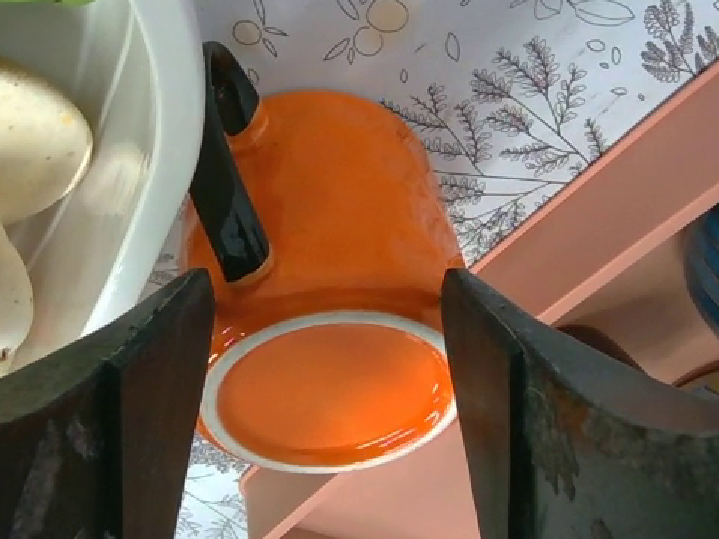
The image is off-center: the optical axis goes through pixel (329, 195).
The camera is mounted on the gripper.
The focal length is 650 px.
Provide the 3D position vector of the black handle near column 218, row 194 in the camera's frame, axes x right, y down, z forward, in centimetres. (-2.5, 0.0, 14.7)
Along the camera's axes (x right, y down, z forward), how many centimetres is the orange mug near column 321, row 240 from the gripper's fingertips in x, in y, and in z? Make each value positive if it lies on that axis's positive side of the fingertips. (-0.1, -0.8, 0.5)
